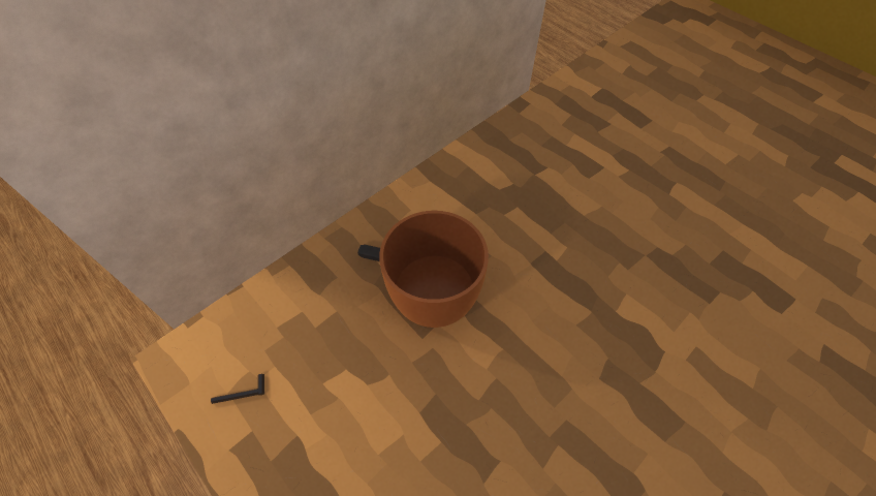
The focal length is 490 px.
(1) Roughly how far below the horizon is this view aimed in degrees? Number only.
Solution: 57
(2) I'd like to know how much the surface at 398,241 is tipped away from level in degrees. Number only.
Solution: 87
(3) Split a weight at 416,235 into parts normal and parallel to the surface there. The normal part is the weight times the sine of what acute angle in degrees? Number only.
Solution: 4
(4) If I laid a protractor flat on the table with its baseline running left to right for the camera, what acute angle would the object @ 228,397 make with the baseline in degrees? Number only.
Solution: 12
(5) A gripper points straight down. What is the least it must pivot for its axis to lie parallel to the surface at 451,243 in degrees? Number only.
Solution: 8
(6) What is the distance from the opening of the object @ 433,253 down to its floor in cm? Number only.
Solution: 8.2
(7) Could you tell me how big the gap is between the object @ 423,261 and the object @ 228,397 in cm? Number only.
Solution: 16.7
